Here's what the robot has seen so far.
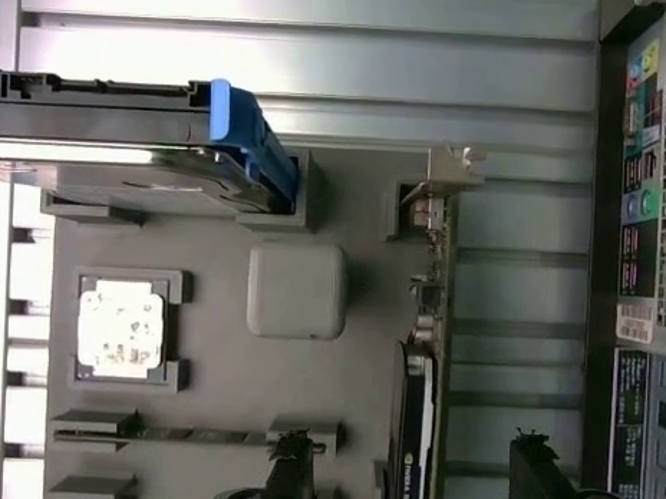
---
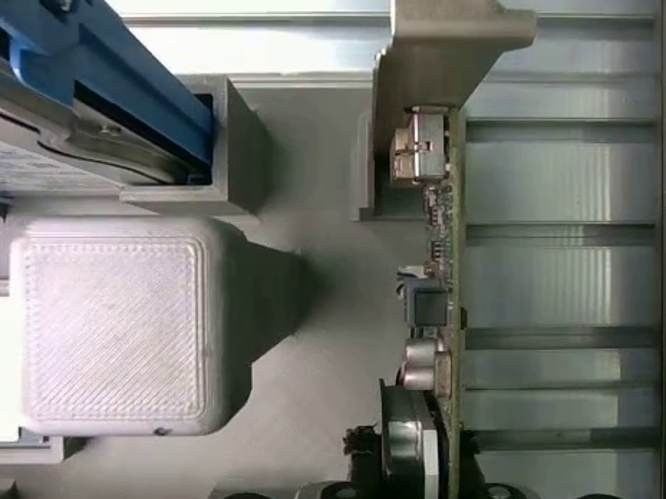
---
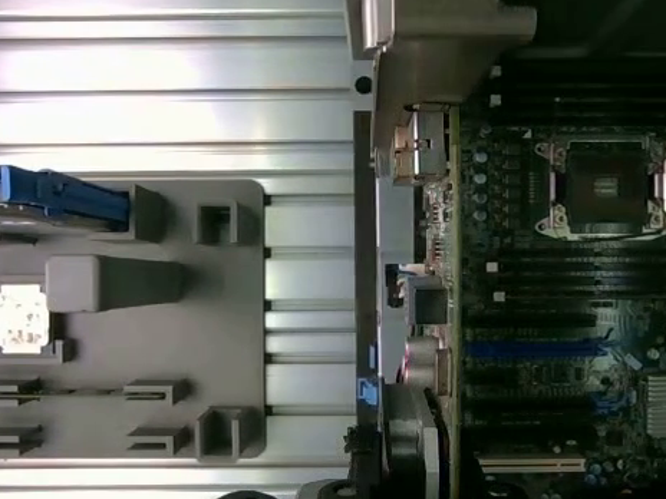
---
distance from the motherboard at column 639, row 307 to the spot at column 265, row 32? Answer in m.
0.343 m

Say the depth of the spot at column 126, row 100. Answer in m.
0.447 m

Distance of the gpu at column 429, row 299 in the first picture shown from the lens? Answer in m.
0.238 m

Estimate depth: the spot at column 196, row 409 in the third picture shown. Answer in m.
0.428 m

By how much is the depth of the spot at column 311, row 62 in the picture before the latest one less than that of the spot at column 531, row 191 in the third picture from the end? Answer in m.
0.088 m

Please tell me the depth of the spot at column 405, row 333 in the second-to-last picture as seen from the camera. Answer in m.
0.211 m

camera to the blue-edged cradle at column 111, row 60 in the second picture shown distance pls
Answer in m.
0.112 m

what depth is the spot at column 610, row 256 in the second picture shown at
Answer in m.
0.210 m

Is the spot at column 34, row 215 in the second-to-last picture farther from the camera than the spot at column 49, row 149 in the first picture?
yes

